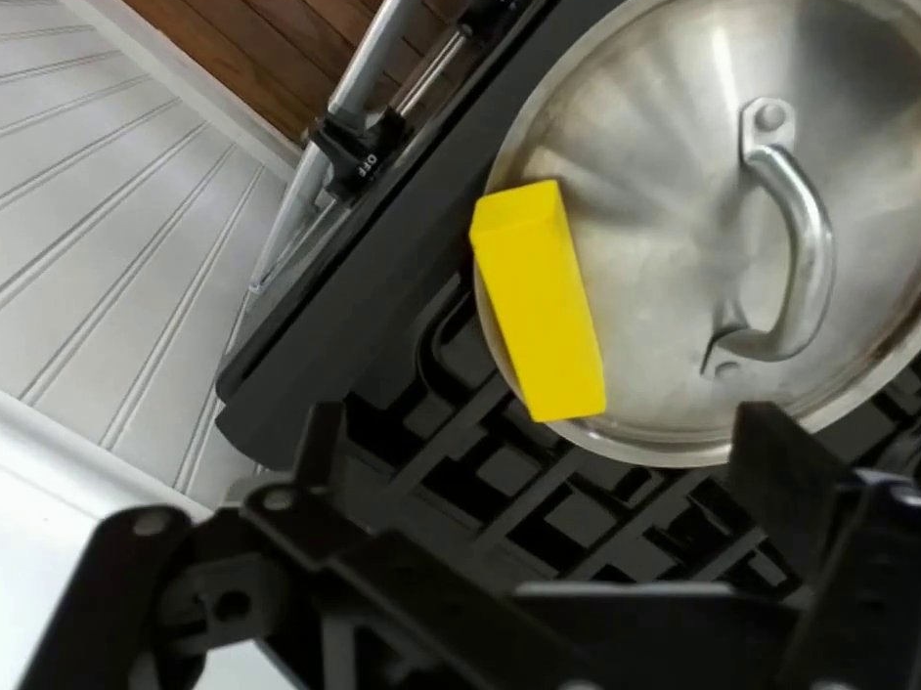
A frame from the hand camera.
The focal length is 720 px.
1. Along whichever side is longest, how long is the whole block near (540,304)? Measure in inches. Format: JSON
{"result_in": 3}
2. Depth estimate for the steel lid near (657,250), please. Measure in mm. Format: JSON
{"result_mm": 256}
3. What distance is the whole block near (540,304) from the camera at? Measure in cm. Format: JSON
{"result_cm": 23}
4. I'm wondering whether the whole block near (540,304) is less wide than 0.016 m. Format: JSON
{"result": false}
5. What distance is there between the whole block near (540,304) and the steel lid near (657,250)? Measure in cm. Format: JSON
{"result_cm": 6}
